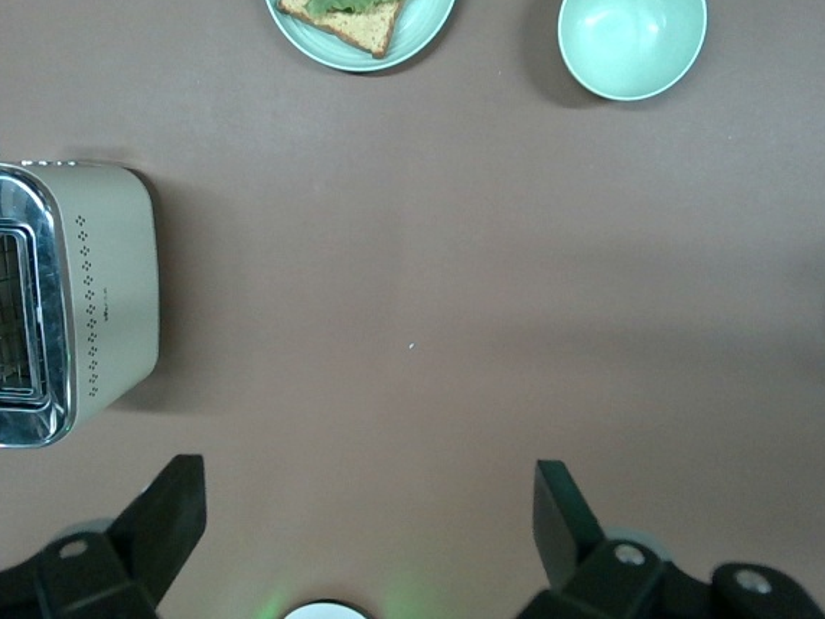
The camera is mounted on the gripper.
Prompt: distance from fingertips to the toaster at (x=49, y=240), in mm?
Response: About 412 millimeters.

